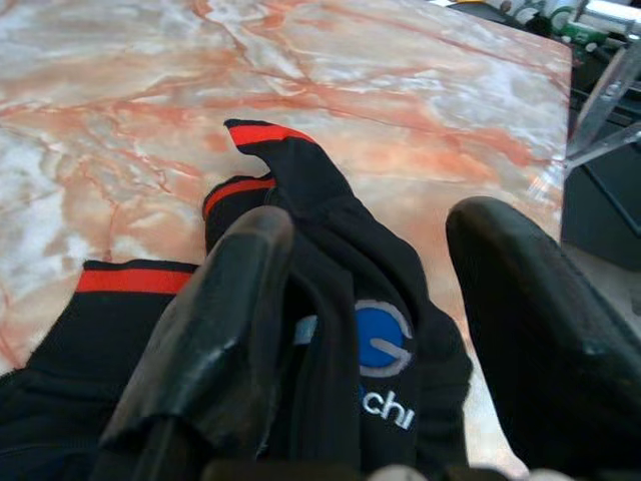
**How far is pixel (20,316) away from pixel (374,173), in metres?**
I get 0.231 metres.

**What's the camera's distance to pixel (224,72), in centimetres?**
The camera is 38.3 centimetres from pixel (224,72).

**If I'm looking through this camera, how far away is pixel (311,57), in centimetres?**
43.2 centimetres, roughly.

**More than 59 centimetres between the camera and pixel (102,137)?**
no

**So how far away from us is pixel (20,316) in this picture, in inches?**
Maybe 7.6 inches.

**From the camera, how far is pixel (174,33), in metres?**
0.428 metres from the camera.

